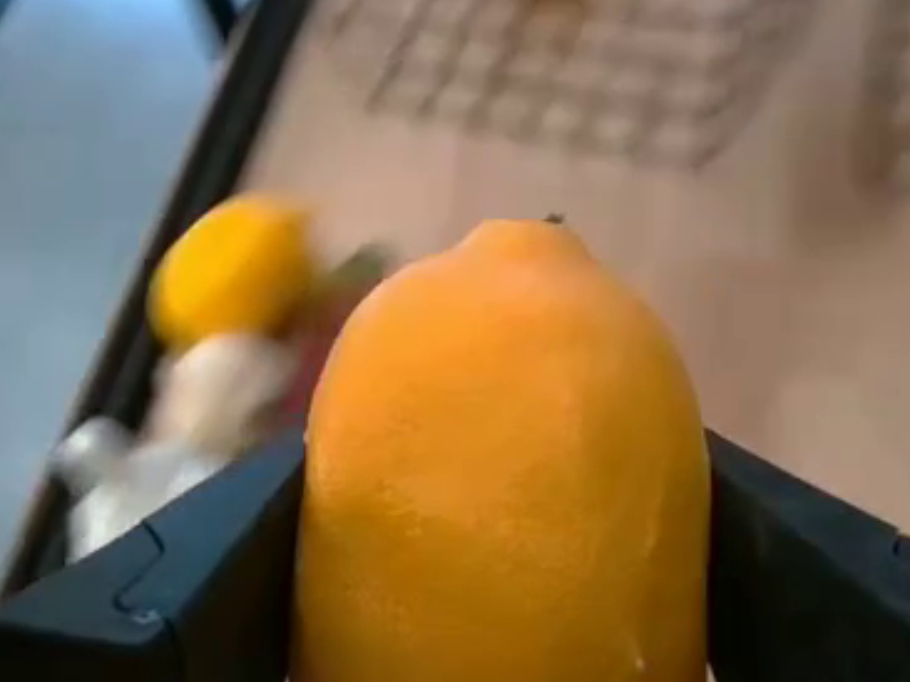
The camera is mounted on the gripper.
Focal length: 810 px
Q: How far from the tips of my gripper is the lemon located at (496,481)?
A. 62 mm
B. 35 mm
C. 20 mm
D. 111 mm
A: B
